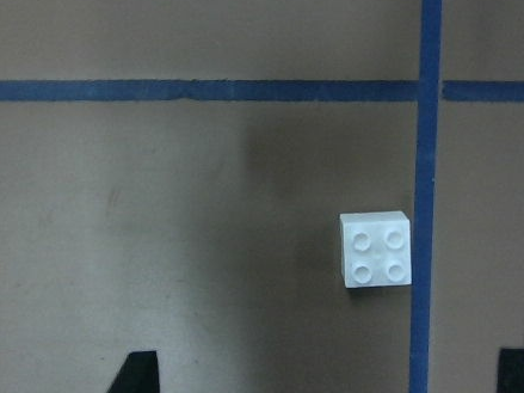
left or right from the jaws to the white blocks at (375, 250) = right
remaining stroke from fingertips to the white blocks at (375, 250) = 8.4 centimeters
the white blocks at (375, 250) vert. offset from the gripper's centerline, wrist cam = up: 0.7 centimeters
